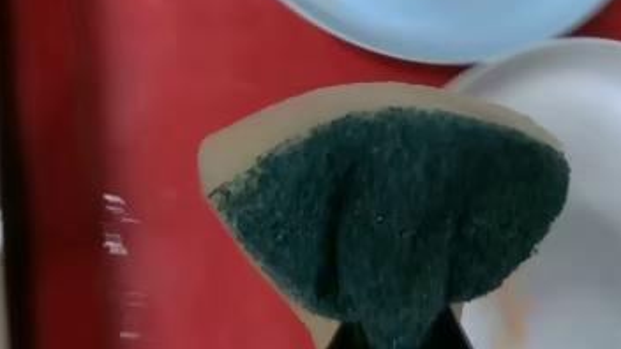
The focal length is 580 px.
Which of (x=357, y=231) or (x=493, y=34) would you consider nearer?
(x=357, y=231)

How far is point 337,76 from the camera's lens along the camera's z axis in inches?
8.35

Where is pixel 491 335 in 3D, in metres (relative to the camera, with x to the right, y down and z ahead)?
(0.067, 0.060, 0.209)

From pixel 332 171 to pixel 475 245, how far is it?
0.024m

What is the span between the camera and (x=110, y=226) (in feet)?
0.670

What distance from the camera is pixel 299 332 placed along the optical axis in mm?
207

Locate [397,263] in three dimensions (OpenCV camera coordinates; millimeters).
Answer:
(12, 12, 79)

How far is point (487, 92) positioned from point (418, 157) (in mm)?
143

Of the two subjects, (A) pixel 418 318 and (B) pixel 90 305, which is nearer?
(A) pixel 418 318

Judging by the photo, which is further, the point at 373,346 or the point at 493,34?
the point at 493,34

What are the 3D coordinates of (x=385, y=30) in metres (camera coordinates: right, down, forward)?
(0.028, -0.053, 0.209)

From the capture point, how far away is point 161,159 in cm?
20.6

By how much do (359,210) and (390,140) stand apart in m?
0.011

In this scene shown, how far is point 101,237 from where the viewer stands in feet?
0.668

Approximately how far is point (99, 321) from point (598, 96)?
7.86 inches

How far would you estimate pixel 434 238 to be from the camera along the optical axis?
7.9 centimetres

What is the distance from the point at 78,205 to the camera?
204mm

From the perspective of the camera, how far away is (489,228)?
81mm

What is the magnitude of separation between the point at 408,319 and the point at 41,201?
0.514 feet

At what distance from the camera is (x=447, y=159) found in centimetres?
7.8

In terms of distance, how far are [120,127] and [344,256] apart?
0.146 meters
